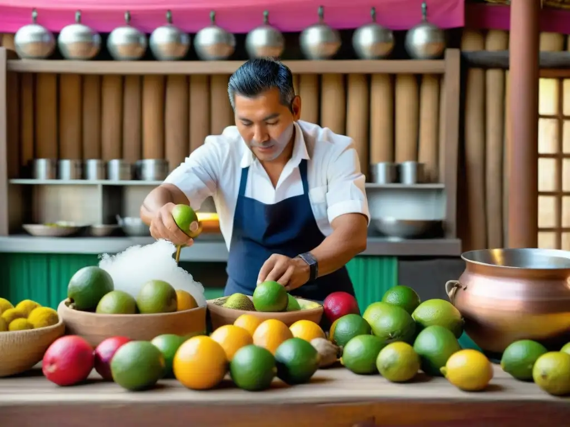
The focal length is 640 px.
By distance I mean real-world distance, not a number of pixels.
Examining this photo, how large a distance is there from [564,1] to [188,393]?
417 centimetres

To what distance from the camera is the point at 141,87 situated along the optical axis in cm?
459

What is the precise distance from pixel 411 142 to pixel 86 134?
2321mm

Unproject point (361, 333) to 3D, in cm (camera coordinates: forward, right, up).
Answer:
(146, 17, -27)

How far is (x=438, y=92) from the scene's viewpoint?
14.5 feet

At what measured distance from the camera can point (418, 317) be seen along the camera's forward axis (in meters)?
1.55

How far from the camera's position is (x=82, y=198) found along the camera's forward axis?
4629 mm

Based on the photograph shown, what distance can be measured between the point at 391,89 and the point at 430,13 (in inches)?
22.2

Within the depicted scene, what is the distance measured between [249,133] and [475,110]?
8.72ft

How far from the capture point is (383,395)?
123 cm

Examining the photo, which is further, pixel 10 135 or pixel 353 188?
pixel 10 135

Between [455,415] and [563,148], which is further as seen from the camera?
[563,148]

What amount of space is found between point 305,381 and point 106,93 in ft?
12.2

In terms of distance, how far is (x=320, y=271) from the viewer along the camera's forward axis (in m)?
2.09

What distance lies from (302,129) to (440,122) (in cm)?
209

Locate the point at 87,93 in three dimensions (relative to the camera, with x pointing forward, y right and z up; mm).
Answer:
(4570, -1416, 862)

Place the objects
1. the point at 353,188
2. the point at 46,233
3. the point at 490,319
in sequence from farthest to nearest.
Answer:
the point at 46,233, the point at 353,188, the point at 490,319

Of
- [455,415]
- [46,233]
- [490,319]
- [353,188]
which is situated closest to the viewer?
[455,415]

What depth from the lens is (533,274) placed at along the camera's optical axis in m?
1.44

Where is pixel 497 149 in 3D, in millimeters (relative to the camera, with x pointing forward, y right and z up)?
(4457, 1482, 445)

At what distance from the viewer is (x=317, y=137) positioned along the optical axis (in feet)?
8.50

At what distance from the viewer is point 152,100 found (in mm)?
4500
